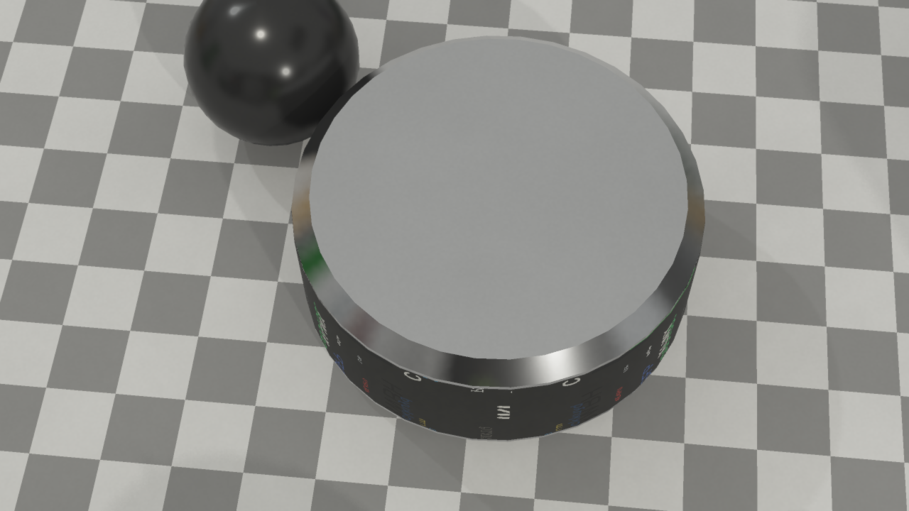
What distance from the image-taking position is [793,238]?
1.088ft

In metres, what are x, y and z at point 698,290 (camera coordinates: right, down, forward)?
(0.054, 0.008, 0.325)

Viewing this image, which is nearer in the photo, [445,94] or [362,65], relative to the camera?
[445,94]

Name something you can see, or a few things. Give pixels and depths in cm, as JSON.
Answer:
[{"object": "can", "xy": [497, 235], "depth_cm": 29.2}]

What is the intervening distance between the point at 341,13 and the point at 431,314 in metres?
0.081

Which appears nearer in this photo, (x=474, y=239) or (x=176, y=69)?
(x=474, y=239)

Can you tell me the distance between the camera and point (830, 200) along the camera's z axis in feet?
1.104

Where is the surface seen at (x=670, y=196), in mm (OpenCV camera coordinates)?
(44, -12, 296)

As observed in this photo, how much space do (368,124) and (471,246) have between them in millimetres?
36

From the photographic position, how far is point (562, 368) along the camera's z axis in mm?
280

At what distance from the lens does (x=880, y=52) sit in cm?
35.7

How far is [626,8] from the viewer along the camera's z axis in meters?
0.365

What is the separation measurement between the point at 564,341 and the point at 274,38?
3.67 inches

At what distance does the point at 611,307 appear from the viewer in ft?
0.931

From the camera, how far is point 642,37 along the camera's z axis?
36.0 centimetres

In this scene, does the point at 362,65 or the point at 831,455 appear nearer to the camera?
the point at 831,455

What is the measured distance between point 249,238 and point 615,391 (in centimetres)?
9.2

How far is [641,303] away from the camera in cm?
28.4
